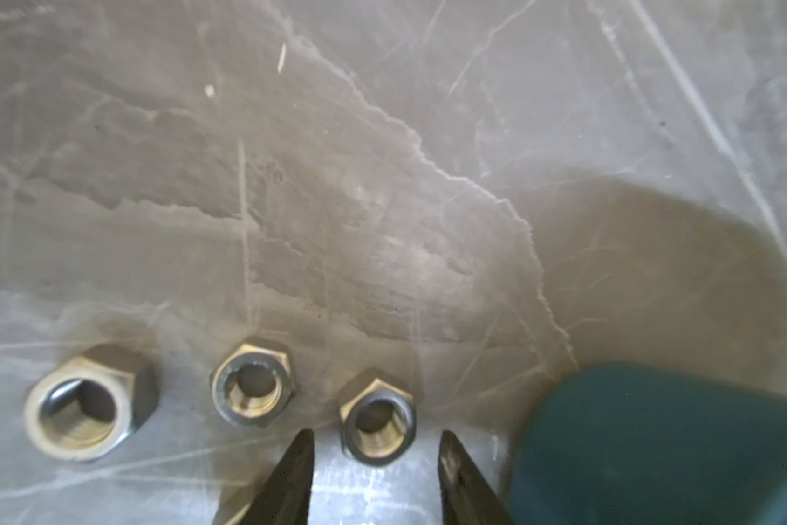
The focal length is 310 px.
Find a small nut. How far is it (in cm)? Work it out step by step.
Position in the image: (376, 409)
Edge pixels: (341, 421), (415, 413)
Size in pixels = sqrt((415 - 341)^2 + (421 - 413)^2) = 74 px
True size ≈ 2.4 cm
Depth = focal length * true size / size in pixels = 310 * 2.4 / 74 = 10.1 cm
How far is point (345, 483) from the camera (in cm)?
10.7
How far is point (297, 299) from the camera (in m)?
0.10
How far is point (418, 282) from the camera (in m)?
0.11
